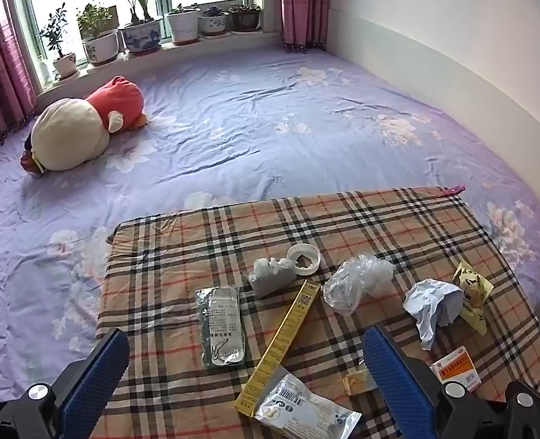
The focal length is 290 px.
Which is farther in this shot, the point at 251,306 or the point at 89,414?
the point at 251,306

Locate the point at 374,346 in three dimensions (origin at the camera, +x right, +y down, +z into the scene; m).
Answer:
(0.042, 0.048, 0.100)

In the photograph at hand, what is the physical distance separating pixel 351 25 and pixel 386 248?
5.418ft

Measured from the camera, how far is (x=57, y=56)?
43.56 inches

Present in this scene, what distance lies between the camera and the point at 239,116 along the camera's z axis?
1094 mm

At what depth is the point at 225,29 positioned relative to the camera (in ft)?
4.949

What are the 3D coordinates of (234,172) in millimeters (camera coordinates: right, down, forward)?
(-102, -139, 841)

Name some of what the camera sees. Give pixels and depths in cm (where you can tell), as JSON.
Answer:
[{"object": "crumpled clear plastic bag", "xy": [357, 282]}, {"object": "white foil pouch", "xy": [307, 414], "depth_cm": 20.1}, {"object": "plush toy", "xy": [83, 130], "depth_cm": 81.2}, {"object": "long yellow carton", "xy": [279, 348], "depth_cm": 24.9}, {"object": "potted plants", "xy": [144, 31], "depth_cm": 121.0}, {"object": "lilac floral sheet", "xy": [248, 126], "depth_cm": 104.0}]

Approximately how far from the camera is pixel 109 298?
29.3cm

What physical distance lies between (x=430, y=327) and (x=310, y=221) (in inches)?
8.18

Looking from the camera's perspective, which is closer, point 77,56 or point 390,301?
point 390,301

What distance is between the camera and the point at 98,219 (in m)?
0.703

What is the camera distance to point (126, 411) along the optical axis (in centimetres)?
20.3

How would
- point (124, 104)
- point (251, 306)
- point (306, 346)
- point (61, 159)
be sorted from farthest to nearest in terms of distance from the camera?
point (124, 104), point (61, 159), point (251, 306), point (306, 346)

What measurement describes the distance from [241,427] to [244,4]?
2.062 m

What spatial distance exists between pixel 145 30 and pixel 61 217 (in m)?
1.131

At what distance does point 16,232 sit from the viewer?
64.7 cm

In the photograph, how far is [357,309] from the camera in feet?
0.962
